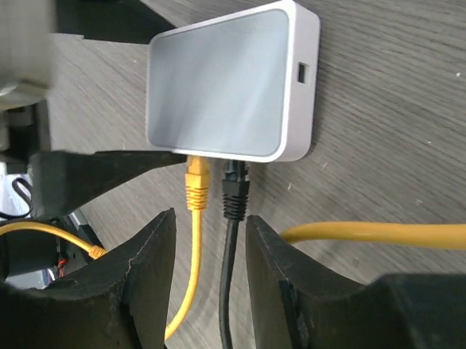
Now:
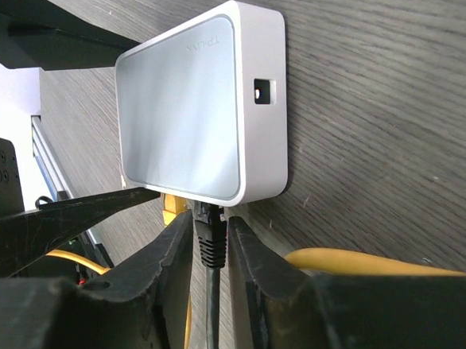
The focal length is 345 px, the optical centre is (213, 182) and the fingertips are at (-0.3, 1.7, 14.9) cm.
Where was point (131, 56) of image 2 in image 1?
[171, 36]
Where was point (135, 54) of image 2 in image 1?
[176, 34]
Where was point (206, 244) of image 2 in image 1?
[231, 199]
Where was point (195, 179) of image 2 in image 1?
[232, 141]
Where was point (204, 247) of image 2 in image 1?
[229, 202]
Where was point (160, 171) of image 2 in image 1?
[193, 136]
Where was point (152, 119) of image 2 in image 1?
[189, 91]
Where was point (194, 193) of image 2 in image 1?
[229, 153]
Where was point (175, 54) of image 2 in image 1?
[222, 37]
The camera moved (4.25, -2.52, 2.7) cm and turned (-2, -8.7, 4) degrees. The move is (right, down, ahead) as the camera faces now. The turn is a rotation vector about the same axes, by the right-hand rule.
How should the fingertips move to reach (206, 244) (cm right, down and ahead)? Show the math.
Match in image 1: (231, 199)
Lens distortion: small
With the camera's turn undone = (231, 199) rotated by (2, 8.7, -4) degrees = (285, 184)
Parallax in x = 285 - 206 = 79 px
Pixels from centre = 285 - 213 = 72 px
Depth = (focal length * move right - pixels from centre * move ahead) / parallax = (345 * 4.25 - 72 * 2.7) / 79 = (1466.25 - 194.4) / 79 = 1271.85 / 79 = 16.1 cm
Right of the camera = (x - centre x) * depth / focal length = (206 - 213) * 16.1 / 345 = -0.3 cm
Down from the camera = (y - centre y) * depth / focal length = (244 - 182) * 16.1 / 345 = 2.9 cm
Offset = (right, down, depth) - fingertips = (-0.3, 2.9, 16.1) - (-0.3, 1.7, 14.9) = (0.0, 1.2, 1.2) cm
Between the fingers? maybe
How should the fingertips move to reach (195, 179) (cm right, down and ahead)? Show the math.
Match in image 1: (232, 141)
Lens distortion: small
With the camera's turn undone = (232, 141) rotated by (2, 8.7, -4) degrees = (282, 125)
Parallax in x = 282 - 195 = 87 px
Pixels from centre = 282 - 213 = 69 px
Depth = (focal length * move right - pixels from centre * move ahead) / parallax = (345 * 4.25 - 69 * 2.7) / 87 = (1466.25 - 186.3) / 87 = 1279.95 / 87 = 14.7 cm
Right of the camera = (x - centre x) * depth / focal length = (195 - 213) * 14.7 / 345 = -0.8 cm
Down from the camera = (y - centre y) * depth / focal length = (179 - 182) * 14.7 / 345 = -0.1 cm
Offset = (right, down, depth) - fingertips = (-0.8, -0.1, 14.7) - (-0.3, 1.7, 14.9) = (-0.5, -1.8, -0.2) cm
Between the fingers? maybe
